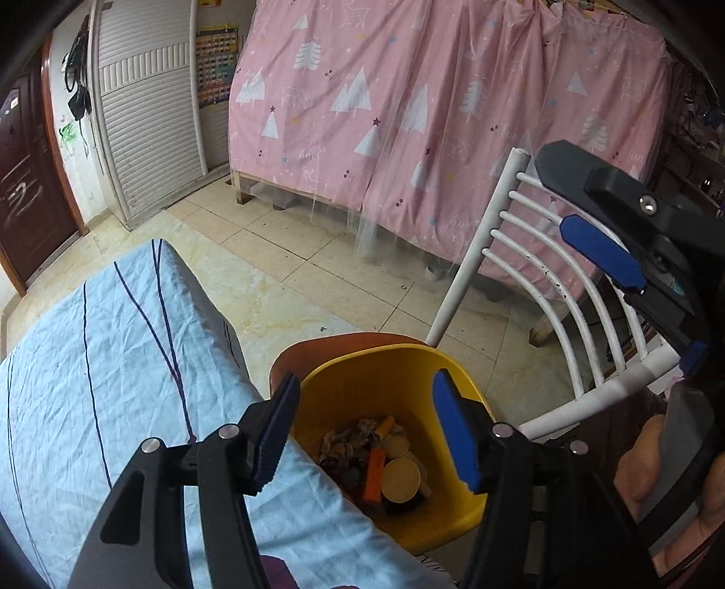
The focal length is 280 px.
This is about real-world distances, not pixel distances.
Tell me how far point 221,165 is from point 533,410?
2.671 metres

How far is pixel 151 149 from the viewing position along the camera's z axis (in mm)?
1226

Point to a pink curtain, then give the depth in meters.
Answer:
[431,113], 0.839 meters

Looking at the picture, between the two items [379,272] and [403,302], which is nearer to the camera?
[403,302]

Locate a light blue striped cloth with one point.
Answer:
[113,362]

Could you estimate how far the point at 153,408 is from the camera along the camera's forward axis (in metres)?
0.137

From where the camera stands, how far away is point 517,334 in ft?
3.969

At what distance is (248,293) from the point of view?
1183 mm

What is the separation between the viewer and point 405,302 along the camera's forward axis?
1249mm

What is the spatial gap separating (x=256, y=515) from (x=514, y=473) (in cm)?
13.0

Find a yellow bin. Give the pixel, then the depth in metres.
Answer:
(399, 362), 0.341 metres

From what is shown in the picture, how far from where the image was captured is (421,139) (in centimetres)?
91.1

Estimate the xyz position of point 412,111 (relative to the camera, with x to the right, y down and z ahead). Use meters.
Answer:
(0.188, -0.777, 0.883)

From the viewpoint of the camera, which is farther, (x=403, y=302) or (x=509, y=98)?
(x=403, y=302)

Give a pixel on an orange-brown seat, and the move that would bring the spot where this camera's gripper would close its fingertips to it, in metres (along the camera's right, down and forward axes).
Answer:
[316, 349], offset (-0.100, 0.051, 0.452)

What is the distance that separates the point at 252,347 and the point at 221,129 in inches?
72.96

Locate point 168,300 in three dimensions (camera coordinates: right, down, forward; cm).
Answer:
(-16.3, -0.7, 19.1)

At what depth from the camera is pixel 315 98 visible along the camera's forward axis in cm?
100.5

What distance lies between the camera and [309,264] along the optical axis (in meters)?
1.334

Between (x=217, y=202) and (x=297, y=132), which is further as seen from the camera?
(x=217, y=202)

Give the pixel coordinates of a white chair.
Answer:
(535, 271)

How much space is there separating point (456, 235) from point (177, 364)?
3.585ft
